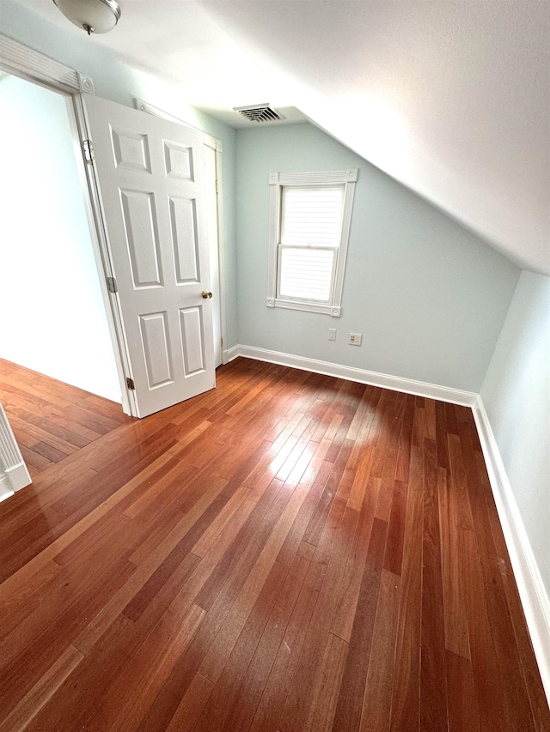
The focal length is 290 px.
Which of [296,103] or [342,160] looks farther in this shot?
[342,160]

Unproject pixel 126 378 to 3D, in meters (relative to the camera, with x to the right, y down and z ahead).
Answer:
(-1.15, 0.10, 2.21)

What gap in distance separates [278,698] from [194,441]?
1.41 m

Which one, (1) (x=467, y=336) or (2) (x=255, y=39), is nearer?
(2) (x=255, y=39)

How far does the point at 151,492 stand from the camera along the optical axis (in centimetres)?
167

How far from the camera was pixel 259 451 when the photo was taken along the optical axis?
202 centimetres

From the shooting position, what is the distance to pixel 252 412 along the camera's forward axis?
249cm

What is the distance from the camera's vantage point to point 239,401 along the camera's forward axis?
104 inches

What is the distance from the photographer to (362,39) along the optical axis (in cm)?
63

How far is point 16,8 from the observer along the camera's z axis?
1335mm

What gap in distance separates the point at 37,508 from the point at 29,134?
249cm

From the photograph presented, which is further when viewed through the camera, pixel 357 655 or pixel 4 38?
pixel 4 38

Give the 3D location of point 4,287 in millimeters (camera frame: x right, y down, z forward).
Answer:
(-2696, -789, 2848)

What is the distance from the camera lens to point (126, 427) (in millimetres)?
2217

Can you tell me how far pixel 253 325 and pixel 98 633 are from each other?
2881 millimetres

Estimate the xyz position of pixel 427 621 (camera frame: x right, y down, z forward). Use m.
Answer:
(0.61, 1.02, 1.14)

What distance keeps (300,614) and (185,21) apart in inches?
108

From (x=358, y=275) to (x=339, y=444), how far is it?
1.66 m

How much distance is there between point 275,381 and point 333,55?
250cm

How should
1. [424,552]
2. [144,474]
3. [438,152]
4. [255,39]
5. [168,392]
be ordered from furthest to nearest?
1. [168,392]
2. [144,474]
3. [424,552]
4. [255,39]
5. [438,152]

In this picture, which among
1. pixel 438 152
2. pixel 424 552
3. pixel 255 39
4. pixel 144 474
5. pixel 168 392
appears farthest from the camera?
pixel 168 392

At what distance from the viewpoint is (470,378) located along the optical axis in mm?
2639

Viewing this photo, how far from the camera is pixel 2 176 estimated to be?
2.29 meters
